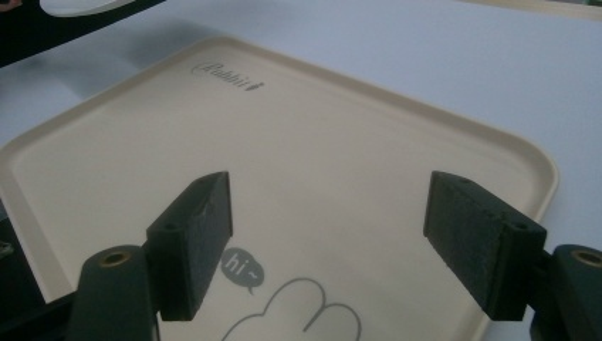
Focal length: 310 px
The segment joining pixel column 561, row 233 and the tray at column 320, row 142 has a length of 16.3 centimetres.
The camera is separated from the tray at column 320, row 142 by 24.9 centimetres.
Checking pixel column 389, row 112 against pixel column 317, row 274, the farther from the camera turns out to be pixel column 389, row 112.
